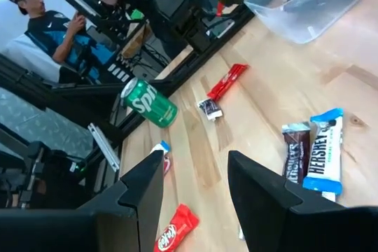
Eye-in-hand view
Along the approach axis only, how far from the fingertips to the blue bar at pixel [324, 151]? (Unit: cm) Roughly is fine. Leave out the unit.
11
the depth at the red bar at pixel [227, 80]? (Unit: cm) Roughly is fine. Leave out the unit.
43
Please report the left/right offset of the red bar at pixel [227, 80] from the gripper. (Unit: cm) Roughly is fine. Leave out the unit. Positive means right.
8
